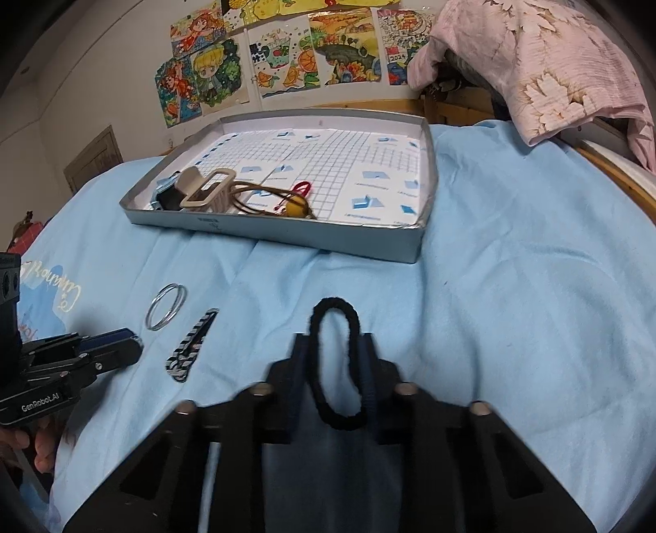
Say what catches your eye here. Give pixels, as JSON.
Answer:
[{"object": "wall drawing", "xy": [399, 57]}]

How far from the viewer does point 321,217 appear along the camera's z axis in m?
0.202

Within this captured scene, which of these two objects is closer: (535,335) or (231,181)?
(535,335)

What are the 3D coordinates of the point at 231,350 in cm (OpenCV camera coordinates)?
(-5.3, 4.0, 12.5)

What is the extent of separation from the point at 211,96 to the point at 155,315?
46.34 inches

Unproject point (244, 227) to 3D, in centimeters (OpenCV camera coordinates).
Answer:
(-6.6, -3.8, 18.5)

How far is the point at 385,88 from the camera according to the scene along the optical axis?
31.43 inches

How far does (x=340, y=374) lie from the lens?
0.111 meters

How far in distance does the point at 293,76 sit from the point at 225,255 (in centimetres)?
101.5

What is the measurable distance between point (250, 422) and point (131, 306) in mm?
185

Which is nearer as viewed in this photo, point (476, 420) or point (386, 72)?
point (476, 420)

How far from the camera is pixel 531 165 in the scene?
0.569 ft

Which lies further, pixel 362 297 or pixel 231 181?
pixel 231 181

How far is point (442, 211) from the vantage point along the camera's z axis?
6.63 inches

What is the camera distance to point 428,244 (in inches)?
5.96

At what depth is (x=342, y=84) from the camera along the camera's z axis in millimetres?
808

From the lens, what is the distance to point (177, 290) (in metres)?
0.172

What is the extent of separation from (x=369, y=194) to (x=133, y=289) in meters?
0.238
